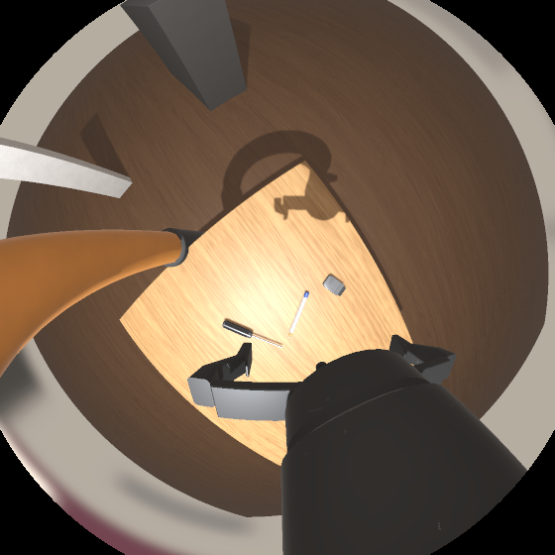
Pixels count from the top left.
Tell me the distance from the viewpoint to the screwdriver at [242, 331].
43 cm
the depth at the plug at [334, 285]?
41 cm
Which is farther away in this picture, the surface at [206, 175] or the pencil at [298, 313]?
The surface at [206, 175]
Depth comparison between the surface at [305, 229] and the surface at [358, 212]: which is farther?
The surface at [358, 212]
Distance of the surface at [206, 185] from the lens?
109 cm
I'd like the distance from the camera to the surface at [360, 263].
41 cm
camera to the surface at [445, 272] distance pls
115 cm
